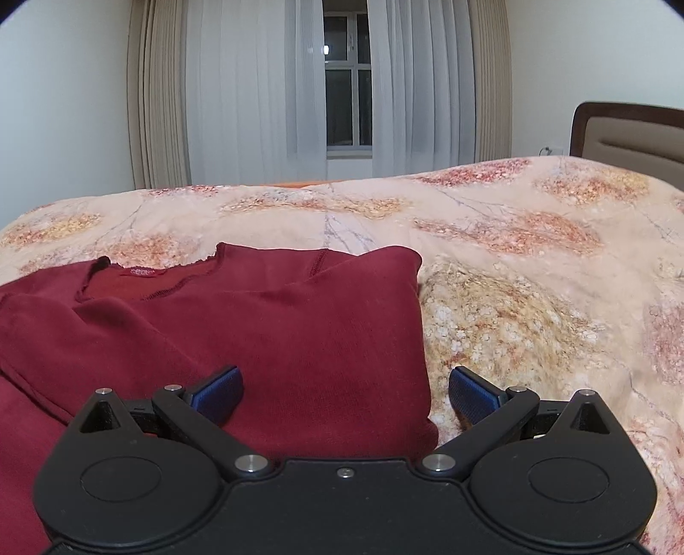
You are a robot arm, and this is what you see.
Q: Between the point at (140, 266) and the bedspread at pixel (534, 299), which is at greater depth? Tell me briefly.
A: It would be the point at (140, 266).
Q: What's the camera's distance to the point at (301, 141)? Tell me briefly.
A: Looks like 2.266 metres.
Q: Give me the depth of the point at (473, 197). Tell me briefly.
A: It's roughly 0.476 metres from the lens.
